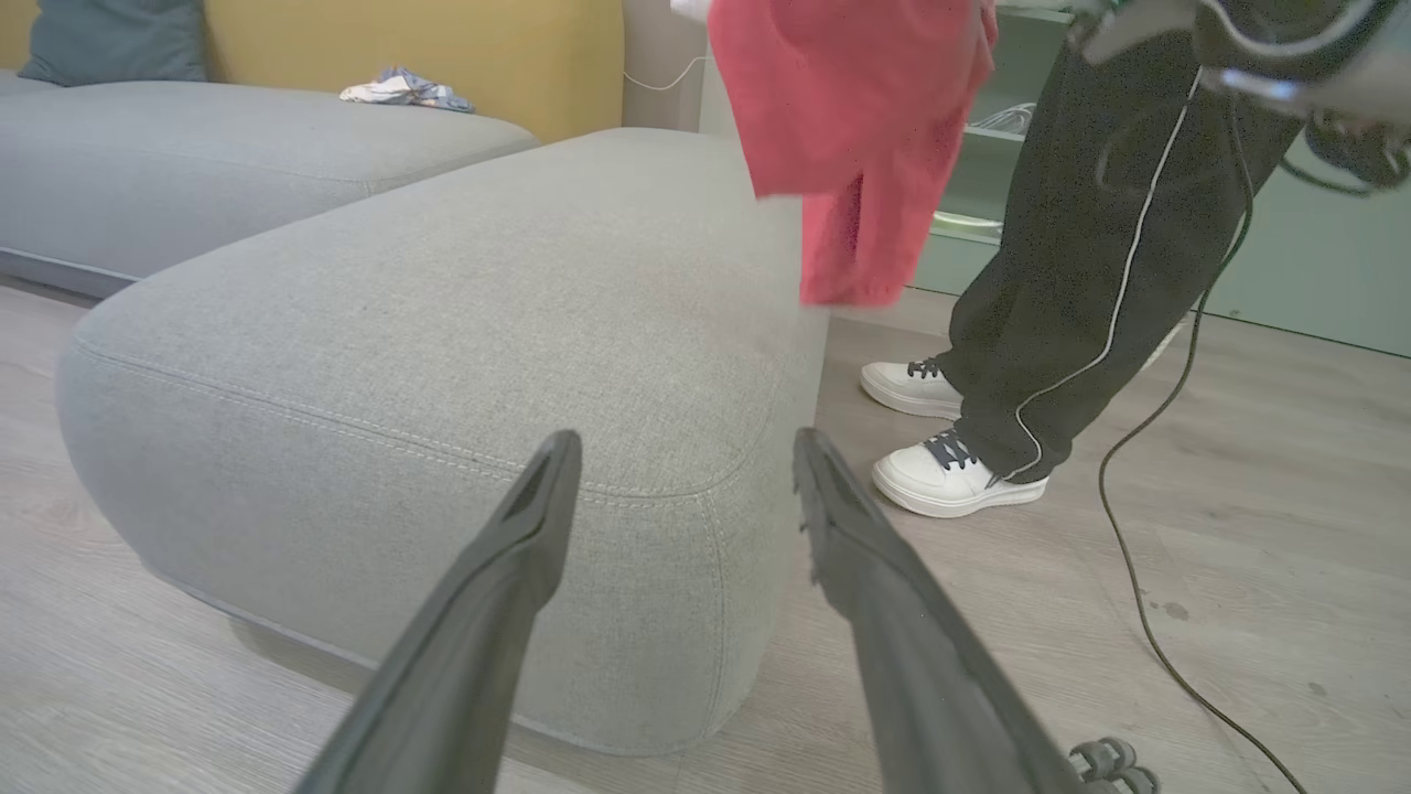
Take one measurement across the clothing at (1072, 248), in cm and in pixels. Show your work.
True size ≈ 22.2 cm
Edge pixels: (1005, 221), (1196, 299)
Size in pixels = √((1196 − 1005)² + (299 − 221)²) = 206 px
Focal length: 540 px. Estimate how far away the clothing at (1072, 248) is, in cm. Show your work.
Depth = focal length × true size / size in pixels = 540 × 22.2 / 206 = 58.2 cm
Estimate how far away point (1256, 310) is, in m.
1.567
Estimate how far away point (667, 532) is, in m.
0.295
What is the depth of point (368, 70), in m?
1.235
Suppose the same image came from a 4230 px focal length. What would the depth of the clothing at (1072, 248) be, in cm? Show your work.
Depth = focal length × true size / size in pixels = 4230 × 22.2 / 206 = 455.9 cm
